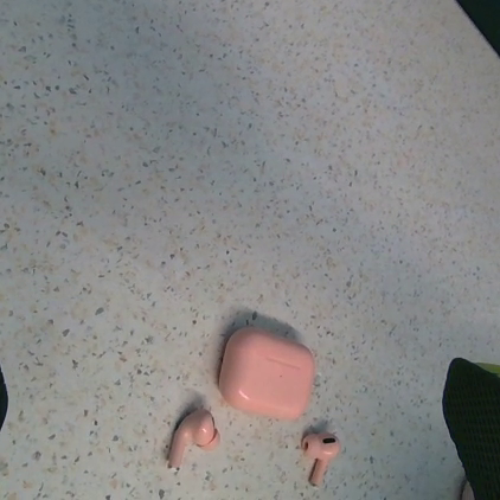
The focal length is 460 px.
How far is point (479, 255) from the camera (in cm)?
42.2
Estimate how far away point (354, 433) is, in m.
0.30
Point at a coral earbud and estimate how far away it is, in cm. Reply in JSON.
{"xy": [198, 429], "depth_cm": 23.3}
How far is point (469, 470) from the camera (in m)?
0.09
